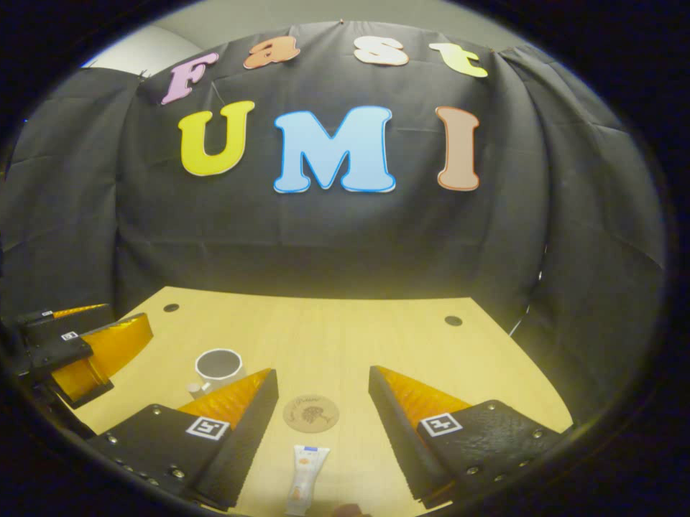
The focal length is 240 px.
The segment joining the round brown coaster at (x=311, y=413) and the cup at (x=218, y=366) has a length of 17.5cm.
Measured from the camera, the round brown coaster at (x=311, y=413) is 28.9cm away.
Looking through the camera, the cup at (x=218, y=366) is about 29.4cm away.
